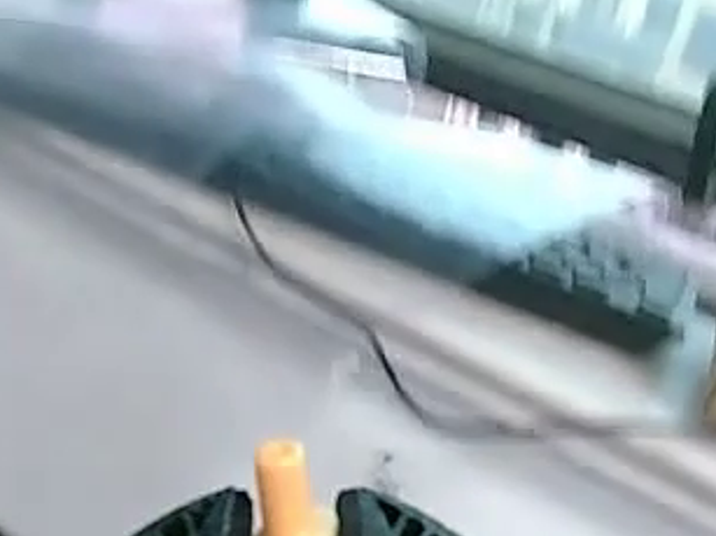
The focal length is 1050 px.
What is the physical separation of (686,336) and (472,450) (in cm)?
11.3

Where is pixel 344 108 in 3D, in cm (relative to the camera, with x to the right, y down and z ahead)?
(-0.8, -8.8, 59.1)

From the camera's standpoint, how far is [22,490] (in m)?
0.67

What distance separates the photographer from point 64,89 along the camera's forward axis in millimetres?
549

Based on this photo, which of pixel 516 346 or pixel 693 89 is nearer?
pixel 516 346

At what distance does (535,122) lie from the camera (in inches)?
31.85

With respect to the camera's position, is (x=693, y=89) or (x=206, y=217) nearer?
(x=206, y=217)

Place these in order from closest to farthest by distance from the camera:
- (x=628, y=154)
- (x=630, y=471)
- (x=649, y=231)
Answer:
(x=630, y=471)
(x=649, y=231)
(x=628, y=154)

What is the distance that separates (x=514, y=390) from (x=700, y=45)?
44.2 cm

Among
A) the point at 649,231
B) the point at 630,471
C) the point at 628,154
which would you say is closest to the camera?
the point at 630,471

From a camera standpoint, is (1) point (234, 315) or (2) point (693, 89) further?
(2) point (693, 89)

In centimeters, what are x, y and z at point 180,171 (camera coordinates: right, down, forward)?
(-8.8, -4.8, 53.2)

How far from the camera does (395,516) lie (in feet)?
0.42

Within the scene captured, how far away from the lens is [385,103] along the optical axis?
612 mm

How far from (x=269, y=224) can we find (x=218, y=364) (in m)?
0.09

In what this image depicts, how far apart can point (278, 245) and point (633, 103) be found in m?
0.40

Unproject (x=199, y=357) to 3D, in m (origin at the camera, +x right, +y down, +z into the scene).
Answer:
(-0.084, 0.047, 0.553)

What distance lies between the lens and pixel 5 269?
649mm

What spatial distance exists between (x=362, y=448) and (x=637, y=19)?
0.44 meters

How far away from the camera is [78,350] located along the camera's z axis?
61.6cm

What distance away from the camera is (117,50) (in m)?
0.55

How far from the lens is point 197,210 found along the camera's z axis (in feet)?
1.68

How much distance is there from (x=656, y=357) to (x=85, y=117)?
312 millimetres
